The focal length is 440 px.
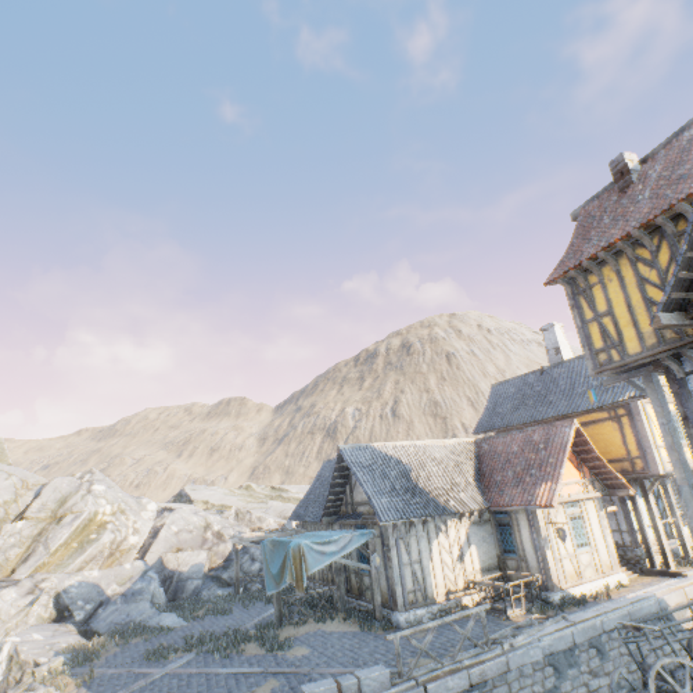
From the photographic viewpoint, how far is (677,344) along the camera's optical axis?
10.5 meters

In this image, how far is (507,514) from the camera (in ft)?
59.4

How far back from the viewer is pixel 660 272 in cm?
1090

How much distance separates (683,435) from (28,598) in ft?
98.7

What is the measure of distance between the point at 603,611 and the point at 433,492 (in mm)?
6526

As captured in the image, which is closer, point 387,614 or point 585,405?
point 387,614

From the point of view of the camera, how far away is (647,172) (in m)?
12.7

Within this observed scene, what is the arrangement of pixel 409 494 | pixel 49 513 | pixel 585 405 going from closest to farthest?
pixel 409 494 → pixel 585 405 → pixel 49 513

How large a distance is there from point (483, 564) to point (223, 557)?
1591cm

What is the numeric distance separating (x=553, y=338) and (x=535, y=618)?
15.1 m

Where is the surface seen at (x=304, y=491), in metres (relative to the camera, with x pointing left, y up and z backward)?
(4.02, -13.64, -41.55)

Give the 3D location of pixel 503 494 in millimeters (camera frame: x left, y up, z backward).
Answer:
(-6350, -6010, -18231)

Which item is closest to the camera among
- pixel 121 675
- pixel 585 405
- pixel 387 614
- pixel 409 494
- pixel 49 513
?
pixel 121 675

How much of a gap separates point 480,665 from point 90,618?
16356mm

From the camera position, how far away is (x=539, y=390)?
80.9 feet

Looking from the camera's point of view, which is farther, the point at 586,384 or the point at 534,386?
the point at 534,386

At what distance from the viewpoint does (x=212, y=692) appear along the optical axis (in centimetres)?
1154

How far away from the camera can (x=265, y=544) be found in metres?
17.3

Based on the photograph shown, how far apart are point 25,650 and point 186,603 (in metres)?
7.62

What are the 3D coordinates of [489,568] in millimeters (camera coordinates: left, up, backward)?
(-5722, -8943, -18021)

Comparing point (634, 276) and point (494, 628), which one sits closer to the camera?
point (634, 276)

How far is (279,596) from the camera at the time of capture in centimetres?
1699

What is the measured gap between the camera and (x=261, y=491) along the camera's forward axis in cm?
4158
